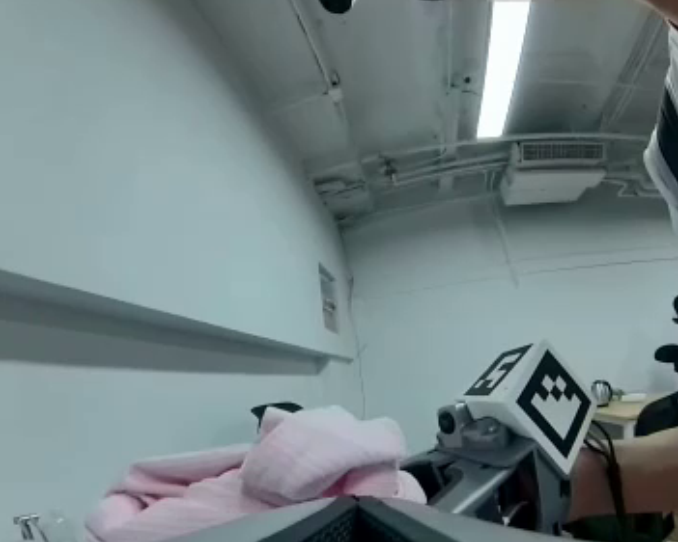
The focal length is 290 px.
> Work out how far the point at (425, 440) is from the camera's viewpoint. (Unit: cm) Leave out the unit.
214.8
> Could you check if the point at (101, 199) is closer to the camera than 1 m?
Yes.
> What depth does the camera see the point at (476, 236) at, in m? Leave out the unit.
2.635
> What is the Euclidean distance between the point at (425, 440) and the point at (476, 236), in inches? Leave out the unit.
75.7
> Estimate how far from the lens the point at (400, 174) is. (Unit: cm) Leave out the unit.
249.2
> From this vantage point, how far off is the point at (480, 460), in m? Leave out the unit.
0.137
